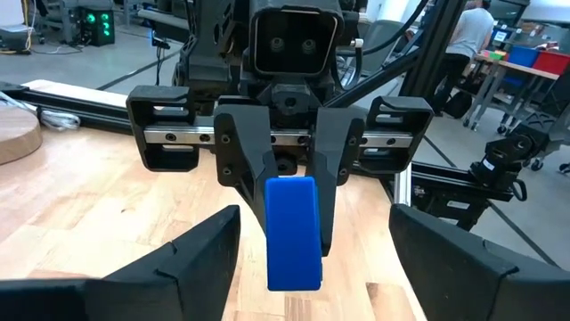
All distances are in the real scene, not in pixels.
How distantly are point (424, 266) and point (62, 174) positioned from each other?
45.2 centimetres

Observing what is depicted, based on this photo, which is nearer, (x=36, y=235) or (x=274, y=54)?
(x=274, y=54)

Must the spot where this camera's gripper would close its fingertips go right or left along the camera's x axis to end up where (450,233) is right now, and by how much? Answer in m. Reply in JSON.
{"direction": "right", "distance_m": 0.034}

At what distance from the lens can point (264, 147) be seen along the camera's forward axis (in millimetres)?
152

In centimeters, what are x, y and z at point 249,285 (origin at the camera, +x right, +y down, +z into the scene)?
(-3.8, 12.5, 29.4)

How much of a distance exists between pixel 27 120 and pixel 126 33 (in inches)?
225.71

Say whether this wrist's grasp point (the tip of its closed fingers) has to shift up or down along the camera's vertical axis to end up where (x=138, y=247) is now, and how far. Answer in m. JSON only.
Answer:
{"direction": "down", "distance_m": 0.071}

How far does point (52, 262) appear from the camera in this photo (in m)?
0.272

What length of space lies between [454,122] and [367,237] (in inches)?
176.85

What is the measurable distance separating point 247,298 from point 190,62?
1.156 feet

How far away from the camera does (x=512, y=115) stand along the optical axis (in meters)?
3.850

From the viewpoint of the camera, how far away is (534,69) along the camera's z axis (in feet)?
11.139

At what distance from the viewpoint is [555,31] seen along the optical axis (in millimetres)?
3514

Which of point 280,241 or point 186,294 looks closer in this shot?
point 186,294

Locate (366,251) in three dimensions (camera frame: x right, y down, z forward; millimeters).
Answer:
(103, 114, 375)

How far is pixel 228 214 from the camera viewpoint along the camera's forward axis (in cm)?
9.6

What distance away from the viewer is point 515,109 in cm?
376.6

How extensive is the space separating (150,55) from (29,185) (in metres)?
4.531

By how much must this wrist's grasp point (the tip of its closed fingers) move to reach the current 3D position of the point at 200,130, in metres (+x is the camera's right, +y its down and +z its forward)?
(-0.062, -0.039, 0.062)

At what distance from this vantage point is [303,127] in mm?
184

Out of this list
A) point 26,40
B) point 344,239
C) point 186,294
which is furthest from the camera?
point 26,40

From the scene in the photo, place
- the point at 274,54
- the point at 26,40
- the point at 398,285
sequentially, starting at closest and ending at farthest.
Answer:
the point at 274,54 → the point at 398,285 → the point at 26,40

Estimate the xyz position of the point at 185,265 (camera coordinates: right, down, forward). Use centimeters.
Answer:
(-2.3, 2.3, 6.4)

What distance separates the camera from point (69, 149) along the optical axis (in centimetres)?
43.2

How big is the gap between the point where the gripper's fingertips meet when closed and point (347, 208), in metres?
0.354

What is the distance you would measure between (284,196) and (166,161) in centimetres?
13.1

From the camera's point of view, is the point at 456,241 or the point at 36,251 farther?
the point at 36,251
